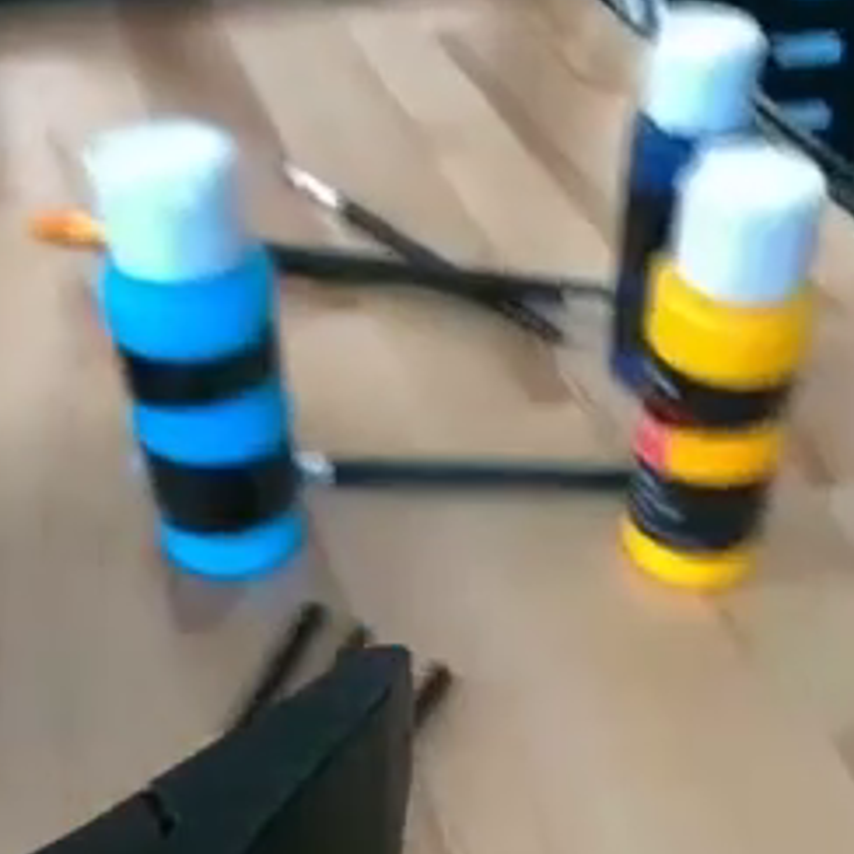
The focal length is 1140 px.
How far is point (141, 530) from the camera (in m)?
0.271
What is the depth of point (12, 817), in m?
0.210
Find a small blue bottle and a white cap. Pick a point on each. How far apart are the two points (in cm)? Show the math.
Small blue bottle: pixel (183, 271), depth ≈ 21.2 cm
White cap: pixel (159, 166), depth ≈ 20.3 cm
Gap across the image ≈ 1.7 cm
Depth gap = 21.2 − 20.3 = 0.9 cm
Distance = √(gap across the image² + depth gap²) = √(1.7² + 0.9²) = 1.9 cm
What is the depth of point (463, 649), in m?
0.247
